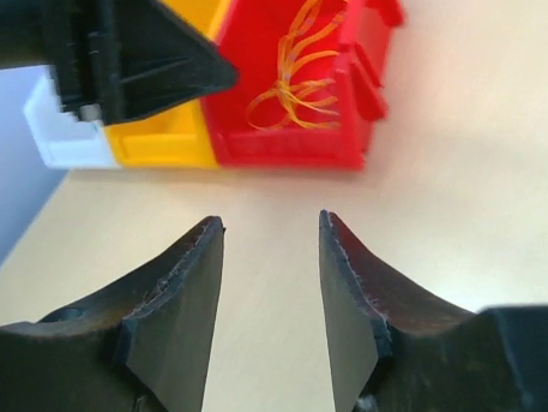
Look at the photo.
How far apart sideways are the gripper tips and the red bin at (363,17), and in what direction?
Right 5.8 centimeters.
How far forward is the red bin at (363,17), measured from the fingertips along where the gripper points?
19.8 centimeters.
